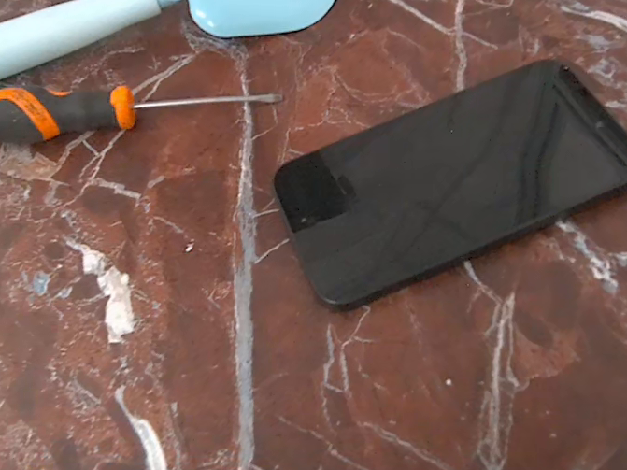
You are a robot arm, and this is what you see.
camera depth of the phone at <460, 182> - 0.266 meters
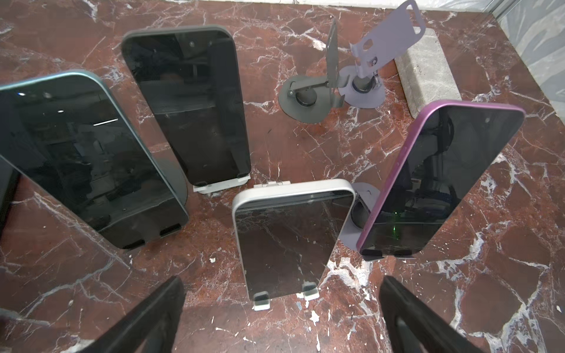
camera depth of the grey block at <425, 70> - 0.315 meters
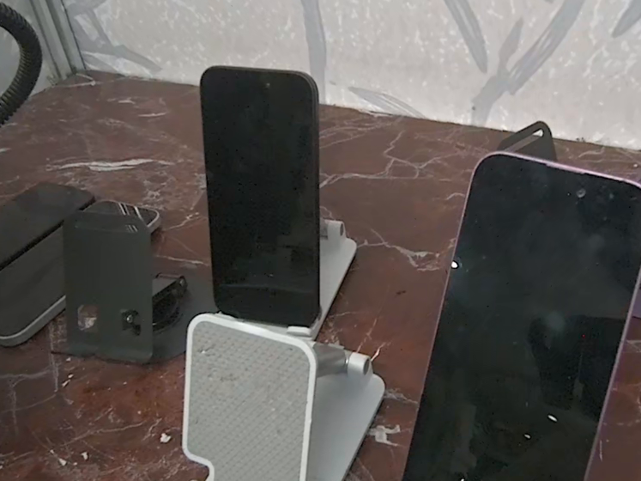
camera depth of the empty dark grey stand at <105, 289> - 0.375 meters
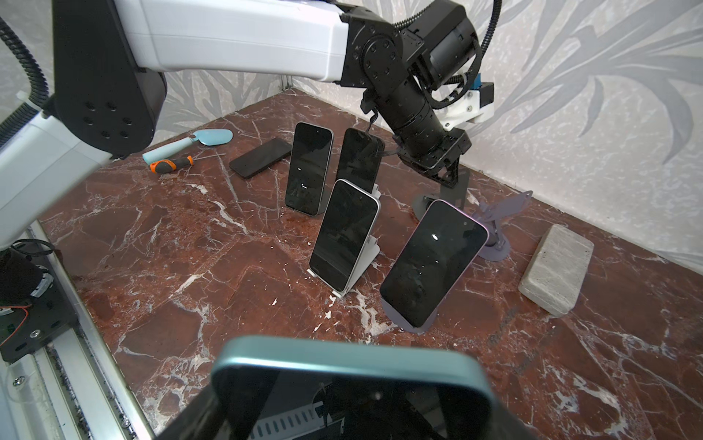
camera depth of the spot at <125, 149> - 0.222 meters
